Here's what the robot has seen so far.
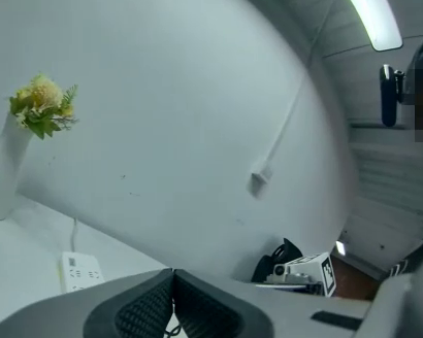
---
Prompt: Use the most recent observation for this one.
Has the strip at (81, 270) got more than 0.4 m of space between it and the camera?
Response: No

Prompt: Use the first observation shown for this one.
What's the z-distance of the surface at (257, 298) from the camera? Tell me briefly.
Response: I'd say 0.063 m.

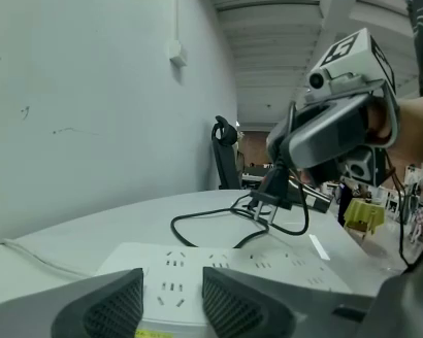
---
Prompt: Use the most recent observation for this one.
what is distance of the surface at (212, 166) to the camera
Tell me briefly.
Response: I'd say 1.228 m.

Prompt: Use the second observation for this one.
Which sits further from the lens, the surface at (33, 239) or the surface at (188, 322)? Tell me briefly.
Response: The surface at (33, 239) is deeper.

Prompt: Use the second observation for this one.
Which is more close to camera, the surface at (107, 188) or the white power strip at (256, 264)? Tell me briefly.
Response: The white power strip at (256, 264), I think.

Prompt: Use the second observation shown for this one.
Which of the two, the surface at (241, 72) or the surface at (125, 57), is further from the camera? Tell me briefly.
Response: I'd go with the surface at (241, 72).

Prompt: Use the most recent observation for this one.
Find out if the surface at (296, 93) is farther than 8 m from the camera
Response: No

